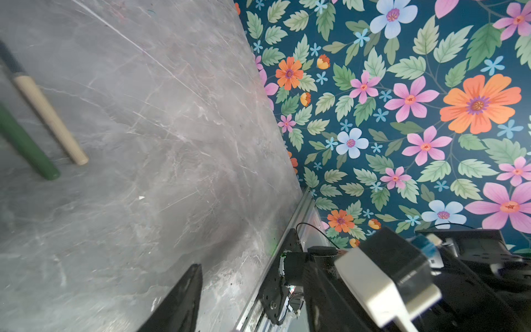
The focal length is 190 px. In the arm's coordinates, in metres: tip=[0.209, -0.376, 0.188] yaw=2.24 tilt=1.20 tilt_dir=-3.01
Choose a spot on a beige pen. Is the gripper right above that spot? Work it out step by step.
Beige pen: at (49, 114)
Going straight down, the gripper lands at: (116, 273)
Gap right in the image ≈ -0.094 m
Gap up in the image ≈ 0.121 m
Image right, in the arm's axes = (cos(yaw), sin(yaw)) = (cos(2.24), sin(2.24)) = (-0.620, 0.784)
Image up, in the arm's axes = (-sin(yaw), cos(yaw)) = (-0.784, -0.620)
Move = gap right · image right + gap up · image up = -0.094 · (-0.620, 0.784) + 0.121 · (-0.784, -0.620) = (-0.037, -0.149) m
Target = tip + move = (0.209, -0.376) + (-0.037, -0.149) = (0.172, -0.525) m
Distance to move = √((-0.037)² + (-0.149)²) = 0.154 m
Lined up (within 0.02 m)? 0.154 ≥ 0.02, so no
